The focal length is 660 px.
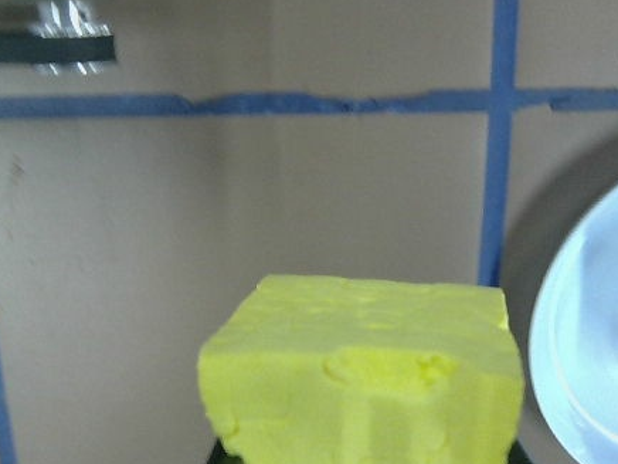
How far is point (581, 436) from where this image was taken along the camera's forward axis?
310mm

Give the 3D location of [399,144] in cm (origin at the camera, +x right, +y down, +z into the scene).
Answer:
(3.9, -3.8, 28.1)

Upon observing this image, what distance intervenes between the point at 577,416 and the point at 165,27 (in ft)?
0.841

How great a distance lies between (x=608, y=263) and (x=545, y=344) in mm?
45

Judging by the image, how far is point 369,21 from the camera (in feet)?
0.869

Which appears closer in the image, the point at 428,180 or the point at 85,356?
the point at 428,180

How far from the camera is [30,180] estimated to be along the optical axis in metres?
0.298

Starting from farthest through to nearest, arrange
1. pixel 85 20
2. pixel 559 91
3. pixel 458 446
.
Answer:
pixel 559 91 → pixel 85 20 → pixel 458 446

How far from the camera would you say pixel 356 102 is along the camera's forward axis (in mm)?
277

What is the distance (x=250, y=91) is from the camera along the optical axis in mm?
278

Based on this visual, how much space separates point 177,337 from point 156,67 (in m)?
0.129

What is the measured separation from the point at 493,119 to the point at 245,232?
0.392 ft

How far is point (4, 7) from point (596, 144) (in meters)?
0.232

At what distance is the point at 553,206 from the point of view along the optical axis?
286 mm

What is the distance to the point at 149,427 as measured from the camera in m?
0.341

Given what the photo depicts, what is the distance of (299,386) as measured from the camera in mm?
132

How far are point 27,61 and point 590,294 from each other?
0.247 meters

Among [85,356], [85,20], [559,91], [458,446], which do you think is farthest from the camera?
[85,356]

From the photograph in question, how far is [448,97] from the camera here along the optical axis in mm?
273

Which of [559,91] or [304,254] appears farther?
[304,254]

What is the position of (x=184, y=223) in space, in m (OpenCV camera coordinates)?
(-0.057, -0.004, 0.301)

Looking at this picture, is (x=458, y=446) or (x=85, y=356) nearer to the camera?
(x=458, y=446)

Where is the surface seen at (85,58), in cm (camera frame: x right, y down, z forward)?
(-7.1, -5.5, 20.7)
